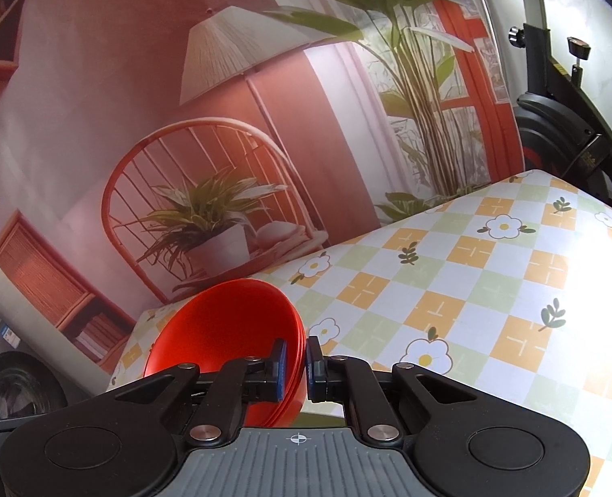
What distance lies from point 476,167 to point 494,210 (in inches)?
8.73

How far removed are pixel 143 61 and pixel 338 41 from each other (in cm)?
33.5

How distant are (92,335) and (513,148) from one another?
1158mm

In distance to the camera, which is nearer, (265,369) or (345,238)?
(265,369)

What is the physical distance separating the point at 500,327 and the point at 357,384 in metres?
0.28

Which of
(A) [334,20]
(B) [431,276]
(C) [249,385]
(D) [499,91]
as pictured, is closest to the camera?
(C) [249,385]

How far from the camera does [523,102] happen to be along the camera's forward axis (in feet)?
1.76

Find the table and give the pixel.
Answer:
[592, 250]

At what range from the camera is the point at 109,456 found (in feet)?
0.12

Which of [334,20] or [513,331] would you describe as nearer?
[513,331]

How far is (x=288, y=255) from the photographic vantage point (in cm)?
65.7

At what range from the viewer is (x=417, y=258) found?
40.7 centimetres

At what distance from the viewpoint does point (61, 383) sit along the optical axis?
3.263 ft

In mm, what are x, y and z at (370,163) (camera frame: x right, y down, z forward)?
(126, -169, 572)

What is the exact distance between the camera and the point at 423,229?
1.481 feet

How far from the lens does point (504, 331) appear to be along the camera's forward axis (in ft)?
0.86

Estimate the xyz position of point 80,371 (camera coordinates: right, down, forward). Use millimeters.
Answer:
(-1114, 581, 1089)

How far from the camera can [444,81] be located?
19.02 inches

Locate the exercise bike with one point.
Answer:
(560, 125)
